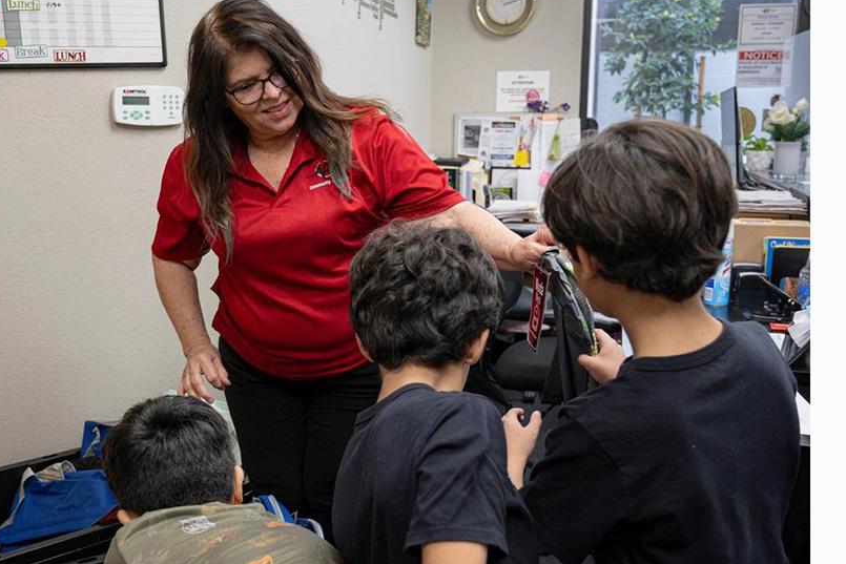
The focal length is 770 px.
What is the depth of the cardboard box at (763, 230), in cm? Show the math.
Endpoints: (733, 237), (810, 237)
True size ≈ 25.3 cm
Size in pixels = 810 - 733 = 77 px
Distance = focal length · true size / size in pixels = 770 · 25.3 / 77 = 253.0 cm
